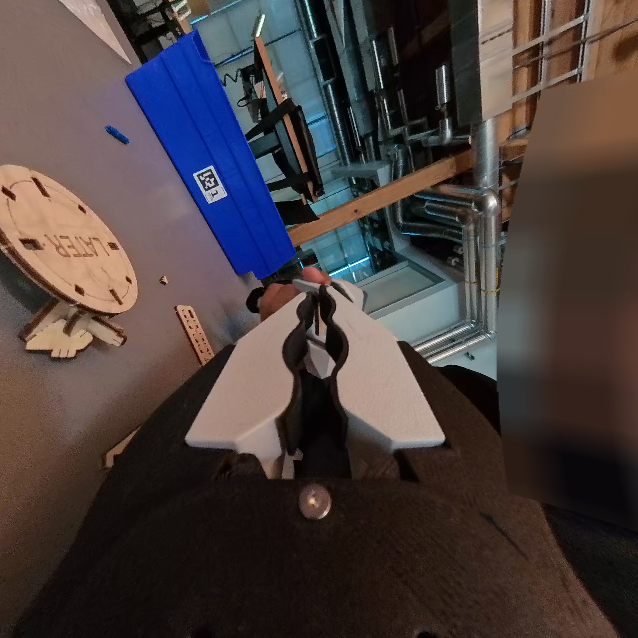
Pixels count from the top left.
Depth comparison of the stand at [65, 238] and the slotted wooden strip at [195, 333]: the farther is the slotted wooden strip.
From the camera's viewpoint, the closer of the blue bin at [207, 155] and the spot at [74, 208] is the spot at [74, 208].
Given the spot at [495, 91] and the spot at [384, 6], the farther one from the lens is the spot at [384, 6].
